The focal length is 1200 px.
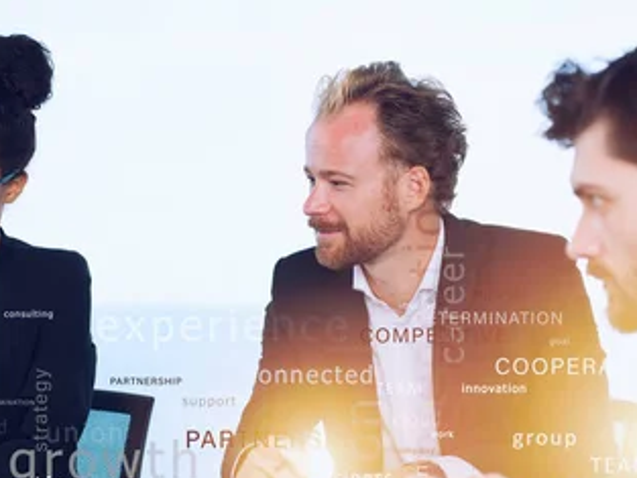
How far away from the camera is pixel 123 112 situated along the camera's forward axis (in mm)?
2322

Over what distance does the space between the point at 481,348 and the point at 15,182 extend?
0.96 m

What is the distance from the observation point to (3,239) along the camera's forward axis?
238 cm

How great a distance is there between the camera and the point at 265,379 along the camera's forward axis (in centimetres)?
227

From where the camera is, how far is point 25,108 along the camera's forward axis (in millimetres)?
2351

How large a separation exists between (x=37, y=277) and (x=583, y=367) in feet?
3.48

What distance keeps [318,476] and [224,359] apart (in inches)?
11.7

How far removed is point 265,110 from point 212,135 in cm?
11

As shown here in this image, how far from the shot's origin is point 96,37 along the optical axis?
232 centimetres

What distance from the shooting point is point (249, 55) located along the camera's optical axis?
2.29m

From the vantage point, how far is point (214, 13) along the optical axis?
231 cm

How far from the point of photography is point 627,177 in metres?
2.03

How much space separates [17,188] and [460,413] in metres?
0.96

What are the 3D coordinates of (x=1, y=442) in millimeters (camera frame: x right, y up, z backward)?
(-608, -389, -2293)

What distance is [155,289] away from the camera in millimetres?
2276

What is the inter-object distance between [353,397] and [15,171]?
0.79 metres

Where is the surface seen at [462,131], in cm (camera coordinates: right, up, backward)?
(27, 20, -223)

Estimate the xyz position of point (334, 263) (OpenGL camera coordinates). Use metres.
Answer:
(0.03, -0.05, -2.31)
